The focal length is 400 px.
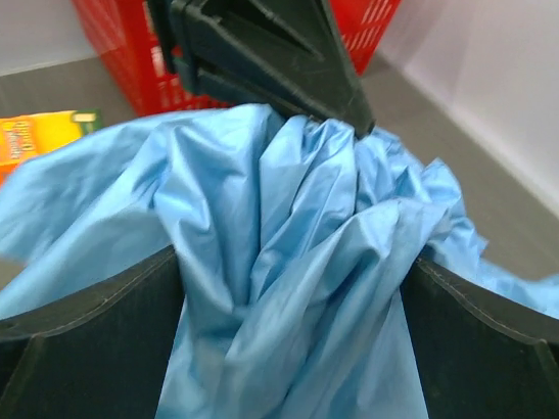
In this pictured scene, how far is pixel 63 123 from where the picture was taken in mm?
451

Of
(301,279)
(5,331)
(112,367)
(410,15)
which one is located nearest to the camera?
(5,331)

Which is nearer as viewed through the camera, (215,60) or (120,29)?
(215,60)

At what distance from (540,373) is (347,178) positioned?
9.0 cm

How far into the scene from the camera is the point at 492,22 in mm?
579

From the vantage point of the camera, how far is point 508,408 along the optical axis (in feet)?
0.234

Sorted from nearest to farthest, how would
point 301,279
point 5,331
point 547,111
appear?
point 5,331, point 301,279, point 547,111

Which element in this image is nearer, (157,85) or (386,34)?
(157,85)

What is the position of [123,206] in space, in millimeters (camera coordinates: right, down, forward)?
(-57, -1, 148)

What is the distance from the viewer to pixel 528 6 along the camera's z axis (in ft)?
1.735

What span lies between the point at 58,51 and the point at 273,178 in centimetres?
63.9

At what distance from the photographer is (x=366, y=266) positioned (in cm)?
12.3

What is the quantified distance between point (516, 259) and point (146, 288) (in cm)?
53.5

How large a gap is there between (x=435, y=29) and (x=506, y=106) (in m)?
0.179

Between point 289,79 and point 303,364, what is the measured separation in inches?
4.21

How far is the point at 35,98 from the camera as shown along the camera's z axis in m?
0.559

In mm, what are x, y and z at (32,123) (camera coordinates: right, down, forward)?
(-268, -94, 444)

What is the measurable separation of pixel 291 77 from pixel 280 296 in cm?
8.8

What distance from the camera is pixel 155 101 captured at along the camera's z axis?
471 mm

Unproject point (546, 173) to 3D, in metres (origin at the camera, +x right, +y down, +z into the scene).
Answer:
(0.414, -0.056, 0.596)

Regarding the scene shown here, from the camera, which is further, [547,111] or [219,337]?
[547,111]

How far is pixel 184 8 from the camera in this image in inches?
5.78

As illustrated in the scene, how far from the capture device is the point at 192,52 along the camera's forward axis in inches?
6.59
